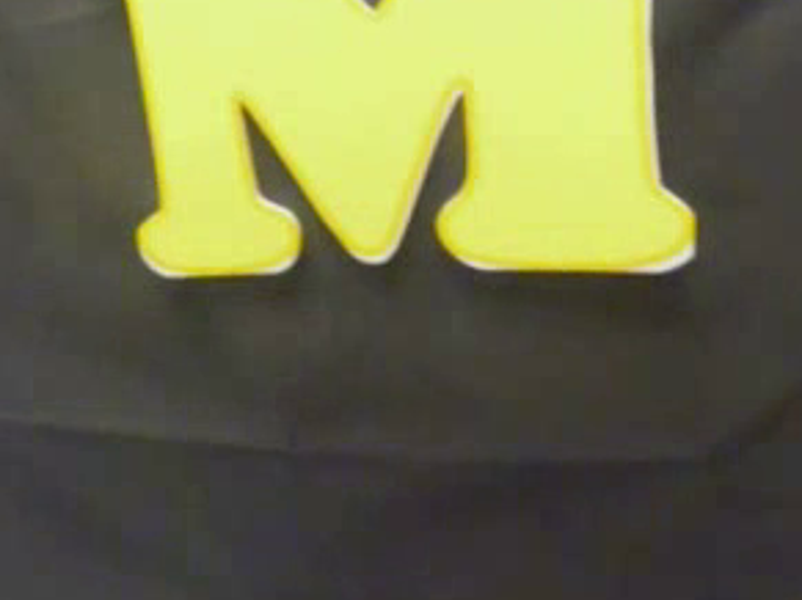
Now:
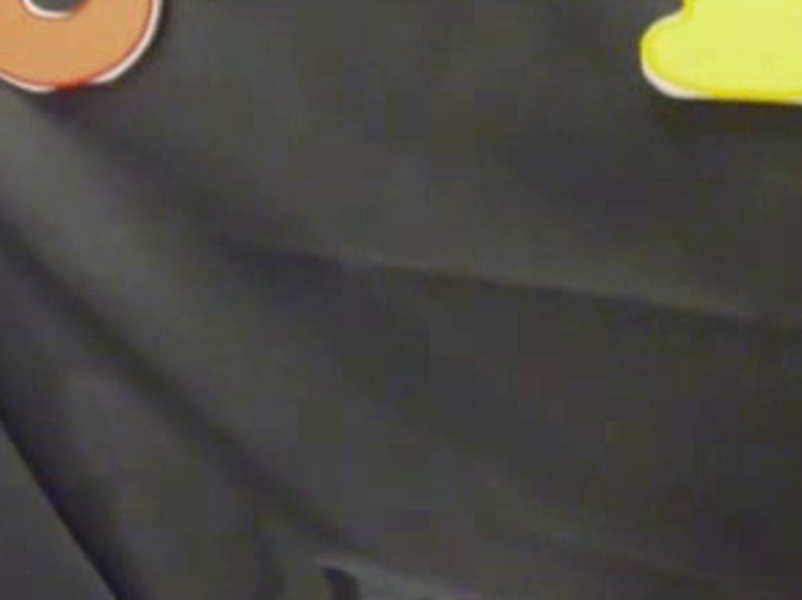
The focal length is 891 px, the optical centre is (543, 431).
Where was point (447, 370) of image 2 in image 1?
[61, 502]
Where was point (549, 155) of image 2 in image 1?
[93, 326]
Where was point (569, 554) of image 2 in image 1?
out of view
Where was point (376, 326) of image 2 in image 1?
[4, 468]
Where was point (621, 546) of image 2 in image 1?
out of view
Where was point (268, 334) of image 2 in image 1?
out of view
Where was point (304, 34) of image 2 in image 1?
out of view
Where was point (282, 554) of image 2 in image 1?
out of view
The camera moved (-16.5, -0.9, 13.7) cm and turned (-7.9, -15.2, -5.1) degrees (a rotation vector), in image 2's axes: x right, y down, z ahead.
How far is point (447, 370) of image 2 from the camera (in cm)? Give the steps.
In image 1: (61, 502)
Lens distortion: too large to triangulate
Depth ~ 69.4 cm
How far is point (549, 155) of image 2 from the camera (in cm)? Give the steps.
In image 1: (93, 326)
Lens distortion: too large to triangulate
Depth ~ 52.3 cm
